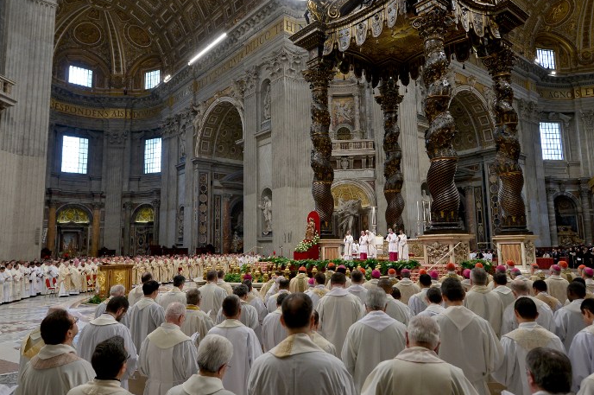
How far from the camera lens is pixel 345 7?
37.1ft

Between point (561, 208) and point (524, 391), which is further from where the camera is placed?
point (561, 208)

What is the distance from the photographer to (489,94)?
25.0 metres

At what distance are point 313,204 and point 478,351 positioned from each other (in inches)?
650

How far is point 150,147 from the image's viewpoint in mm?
33218

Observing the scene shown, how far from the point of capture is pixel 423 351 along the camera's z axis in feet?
7.39

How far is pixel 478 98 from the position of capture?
2460 centimetres

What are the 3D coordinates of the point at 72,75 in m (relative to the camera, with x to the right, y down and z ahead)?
(-16.17, -8.79, 32.28)

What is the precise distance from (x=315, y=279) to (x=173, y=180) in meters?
24.2

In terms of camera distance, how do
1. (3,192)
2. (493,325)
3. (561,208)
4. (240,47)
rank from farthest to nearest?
(561,208)
(240,47)
(3,192)
(493,325)

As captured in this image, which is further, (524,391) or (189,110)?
(189,110)

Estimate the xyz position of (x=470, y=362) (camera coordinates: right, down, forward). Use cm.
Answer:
(135, 128, 345)

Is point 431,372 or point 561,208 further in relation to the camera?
point 561,208

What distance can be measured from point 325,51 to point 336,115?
950 centimetres

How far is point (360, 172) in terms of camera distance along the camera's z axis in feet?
63.9

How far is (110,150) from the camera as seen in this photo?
107 ft

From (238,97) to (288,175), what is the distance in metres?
6.46

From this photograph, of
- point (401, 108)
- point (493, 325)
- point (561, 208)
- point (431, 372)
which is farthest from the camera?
point (561, 208)

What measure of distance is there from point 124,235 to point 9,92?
55.8 ft

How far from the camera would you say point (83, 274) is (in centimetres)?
1627

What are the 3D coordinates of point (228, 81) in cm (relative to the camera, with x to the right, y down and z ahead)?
(-375, -633, 2433)

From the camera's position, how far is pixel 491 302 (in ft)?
16.1

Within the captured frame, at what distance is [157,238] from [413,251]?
2435 cm
